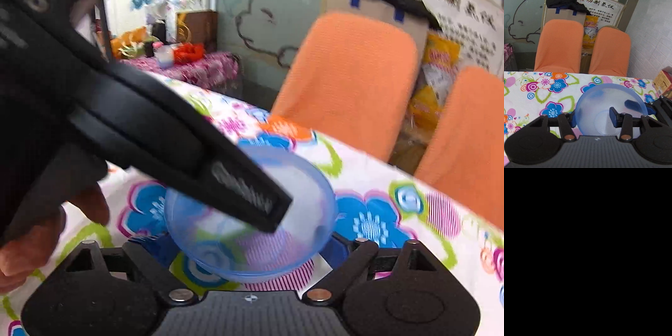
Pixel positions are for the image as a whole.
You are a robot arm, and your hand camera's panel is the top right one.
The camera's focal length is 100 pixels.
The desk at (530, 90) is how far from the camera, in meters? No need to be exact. 0.30
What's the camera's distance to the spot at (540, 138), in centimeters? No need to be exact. 5
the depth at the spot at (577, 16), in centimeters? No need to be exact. 81
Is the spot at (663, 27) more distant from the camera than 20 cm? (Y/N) Y.
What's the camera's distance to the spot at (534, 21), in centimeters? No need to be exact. 91
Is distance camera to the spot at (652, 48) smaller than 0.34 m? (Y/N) N.
